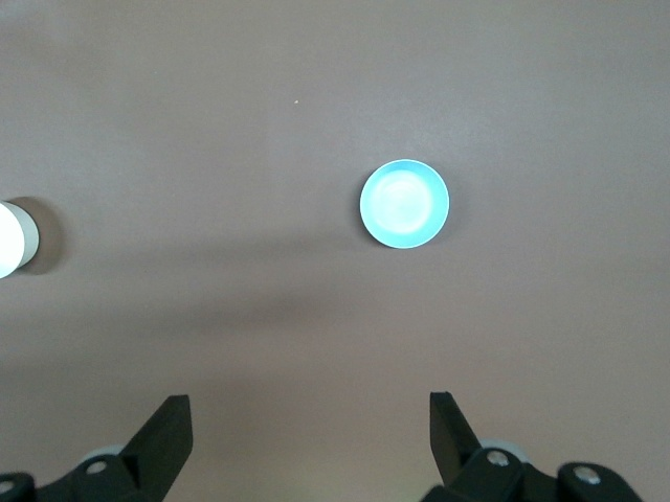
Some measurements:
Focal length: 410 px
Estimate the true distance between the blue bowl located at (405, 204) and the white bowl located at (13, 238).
around 54.4 cm

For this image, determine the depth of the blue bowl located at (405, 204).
around 57.9 cm

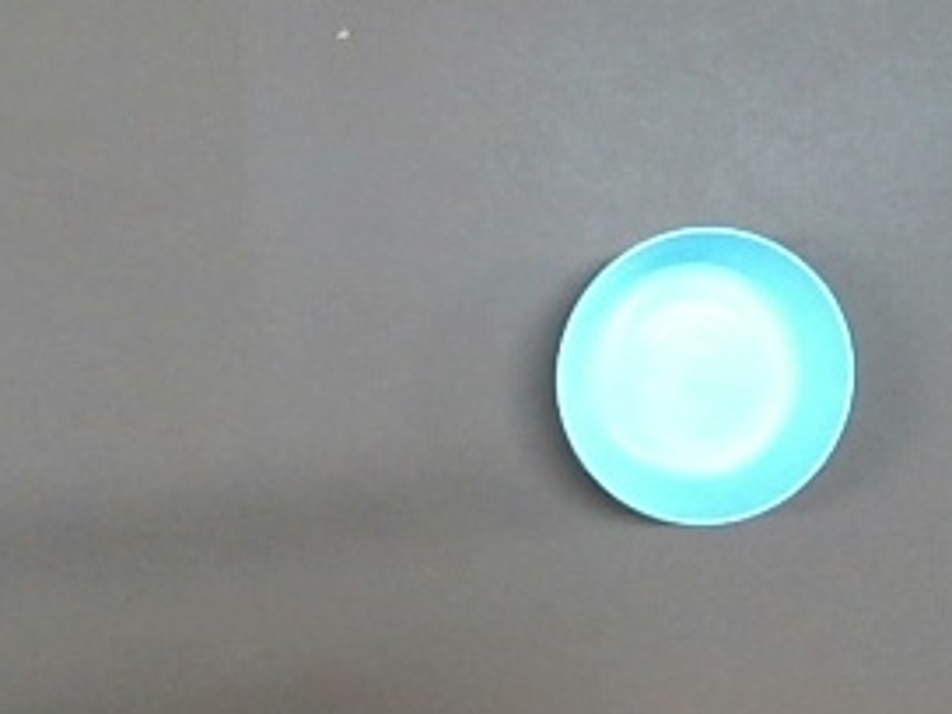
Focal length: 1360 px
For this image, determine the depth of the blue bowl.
around 57.8 cm

